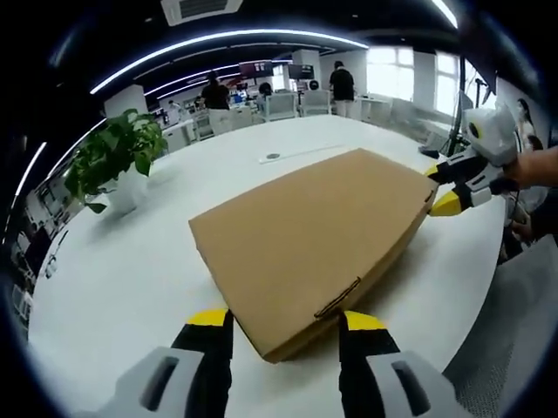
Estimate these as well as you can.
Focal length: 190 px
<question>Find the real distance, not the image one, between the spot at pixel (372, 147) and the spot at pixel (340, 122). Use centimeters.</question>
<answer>45.4 cm or so.</answer>
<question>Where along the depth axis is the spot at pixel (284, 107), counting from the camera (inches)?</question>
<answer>About 86.1 in.</answer>
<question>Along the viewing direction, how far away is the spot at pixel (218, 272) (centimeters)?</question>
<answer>The camera is 12.4 cm from the spot at pixel (218, 272).</answer>
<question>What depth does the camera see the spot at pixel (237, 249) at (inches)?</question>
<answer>Around 5.5 in.</answer>
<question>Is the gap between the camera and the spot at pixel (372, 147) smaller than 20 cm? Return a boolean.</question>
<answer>False</answer>
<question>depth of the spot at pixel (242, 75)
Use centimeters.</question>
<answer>Around 215.0 cm.</answer>
